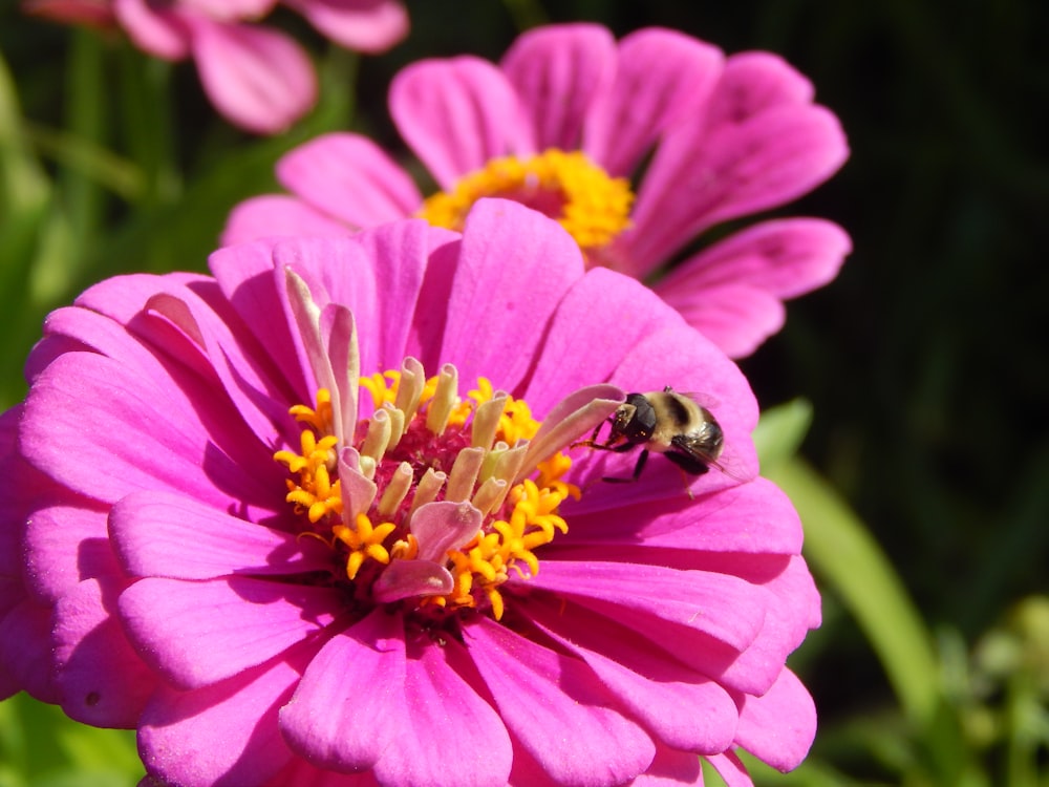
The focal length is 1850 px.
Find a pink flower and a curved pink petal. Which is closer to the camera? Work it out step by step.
Pink flower: at (597, 167), depth ≈ 19.8 cm
Curved pink petal: at (138, 439), depth ≈ 13.8 cm
Comparison: 13.8 < 19.8
Answer: curved pink petal
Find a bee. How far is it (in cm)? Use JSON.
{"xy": [663, 431], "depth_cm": 14.7}
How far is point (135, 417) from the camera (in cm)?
13.8
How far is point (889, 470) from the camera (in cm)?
29.0
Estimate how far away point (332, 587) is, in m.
0.147
